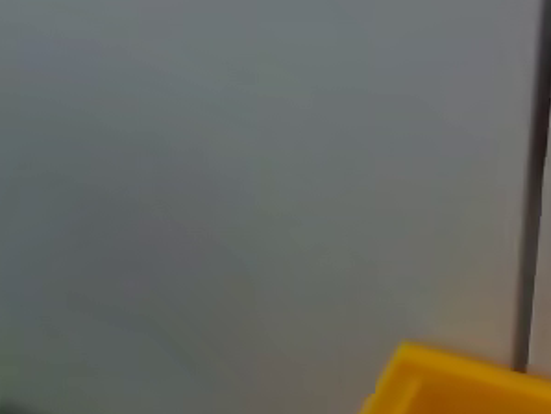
Relative to the camera, the point at (503, 69) sits at a depth of 28 cm.
Measured from the camera, the point at (404, 141) is 31 cm away.
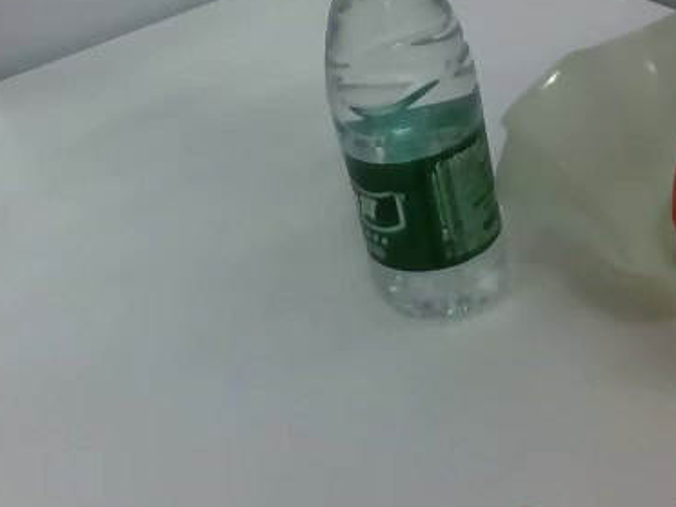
Relative to the camera, the point at (55, 477) sits at a depth of 44 cm.
Measured from the camera, the point at (218, 418) is 45 cm away.
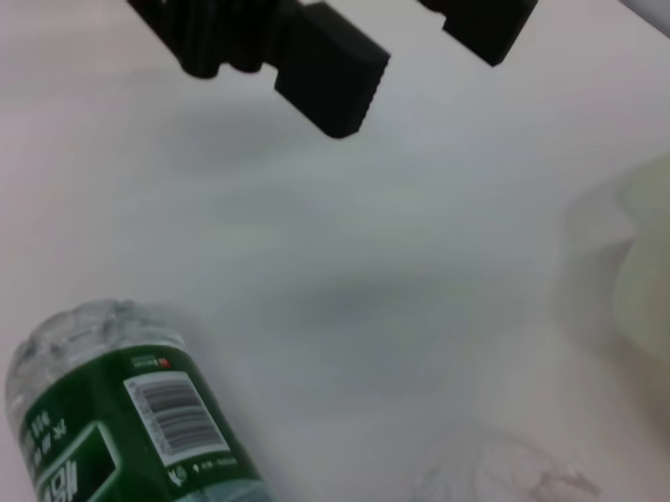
Relative to the camera, the point at (535, 378) sits at a depth of 26 cm.
Measured from the camera, the point at (62, 361) is 19 cm away.
